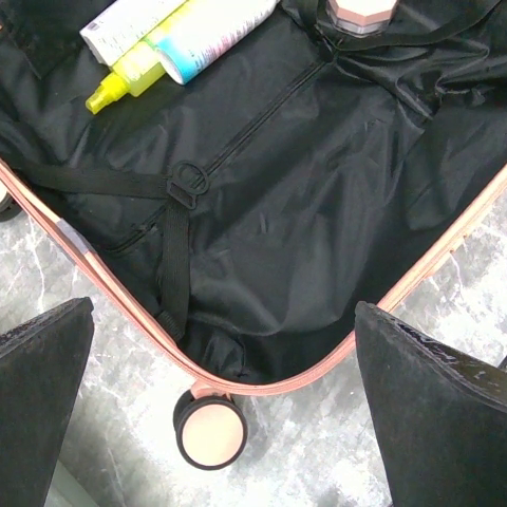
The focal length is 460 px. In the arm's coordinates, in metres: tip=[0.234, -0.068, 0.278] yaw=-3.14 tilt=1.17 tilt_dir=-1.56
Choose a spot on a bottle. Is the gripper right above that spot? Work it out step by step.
Bottle: pixel (223, 20)
Spot straight below the gripper: (238, 354)
Offset right in the image ≈ -0.018 m
Offset up in the image ≈ 0.316 m
Image right, in the arm's axes = (cos(yaw), sin(yaw)) = (cos(-3.14), sin(-3.14)) = (-1.000, -0.002)
Image up, in the arm's axes = (-sin(yaw), cos(yaw)) = (0.002, -1.000)
Move = offset right * image right + offset up * image up = -0.018 * (-1.000, -0.002) + 0.316 * (0.002, -1.000) = (0.019, -0.316) m
Target = tip + move = (0.234, -0.068) + (0.019, -0.316) = (0.253, -0.384) m
Length of the move = sqrt(0.019^2 + (-0.316)^2) = 0.317 m
Lined up (within 0.02 m)? 0.317 >= 0.02, so no
